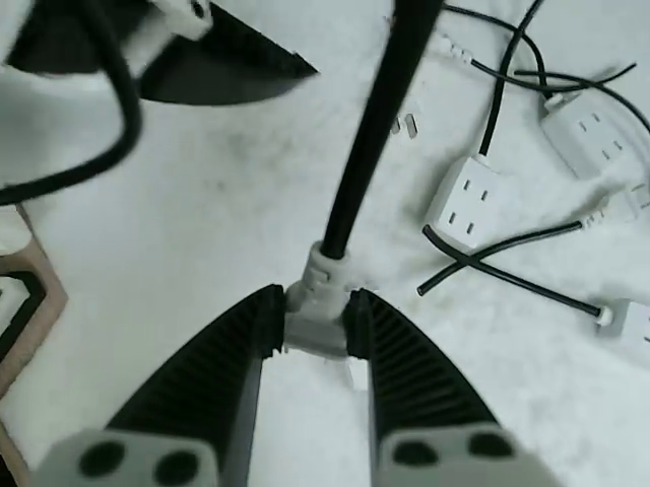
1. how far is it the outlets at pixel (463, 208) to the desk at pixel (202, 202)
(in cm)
approx. 14.6 cm
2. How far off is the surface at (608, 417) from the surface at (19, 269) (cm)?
approx. 32.7 cm
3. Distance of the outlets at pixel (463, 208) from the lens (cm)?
approx. 26.0 cm
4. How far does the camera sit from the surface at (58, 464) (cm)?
approx. 7.1 cm
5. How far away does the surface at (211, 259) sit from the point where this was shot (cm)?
approx. 25.1 cm
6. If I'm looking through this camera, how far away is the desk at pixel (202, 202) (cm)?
approx. 25.7 cm
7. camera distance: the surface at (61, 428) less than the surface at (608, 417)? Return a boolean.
true
